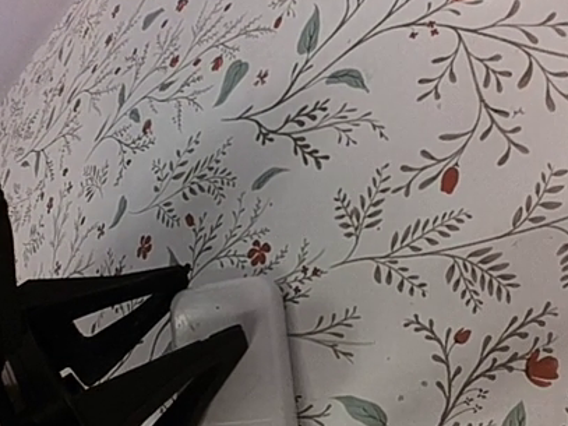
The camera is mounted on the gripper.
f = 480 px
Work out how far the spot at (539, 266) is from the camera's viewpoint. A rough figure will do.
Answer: 6 inches
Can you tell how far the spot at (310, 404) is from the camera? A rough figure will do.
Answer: 8 inches
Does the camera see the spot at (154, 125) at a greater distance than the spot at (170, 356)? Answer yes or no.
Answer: yes
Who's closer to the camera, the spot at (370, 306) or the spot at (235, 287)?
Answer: the spot at (370, 306)
